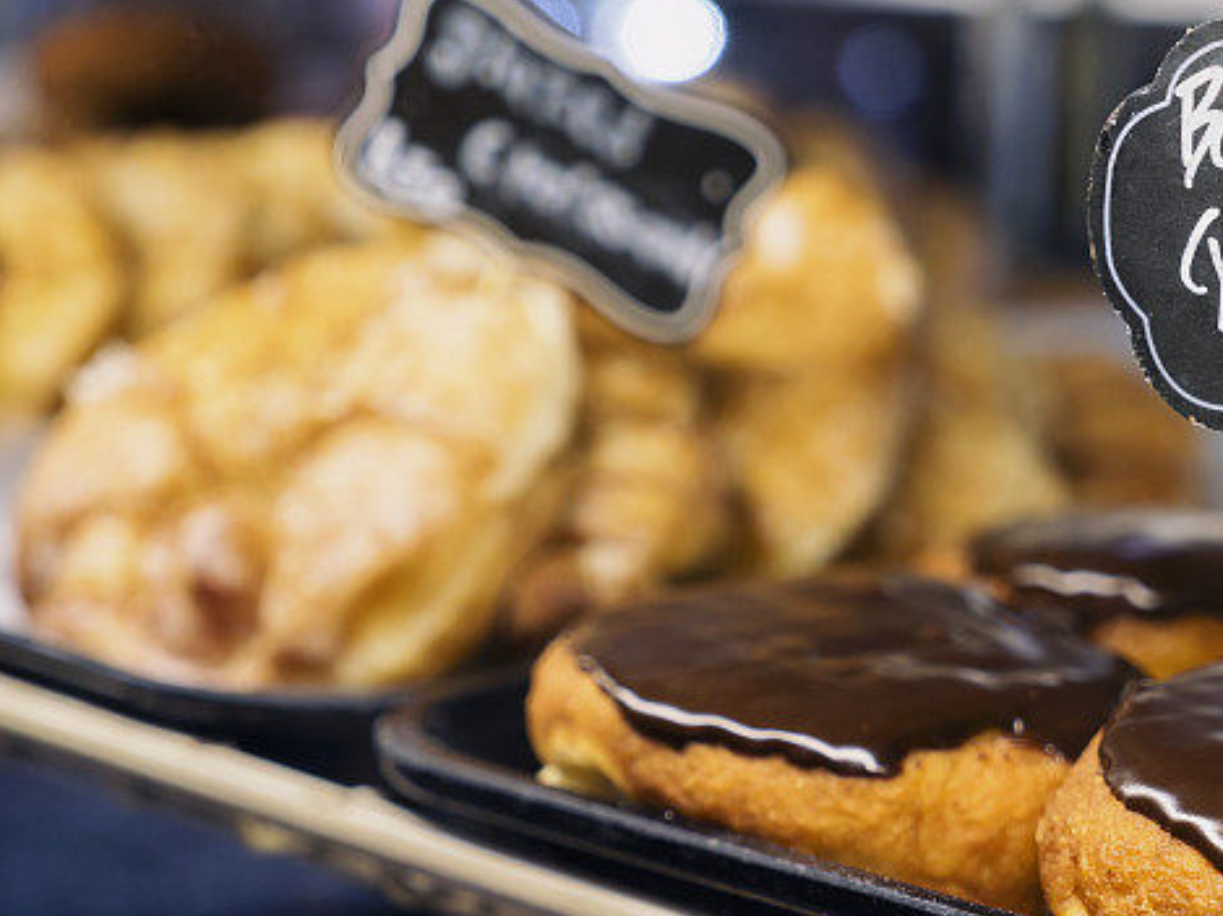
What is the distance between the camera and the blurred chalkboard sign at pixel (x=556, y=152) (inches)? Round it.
It's about 22 inches away.
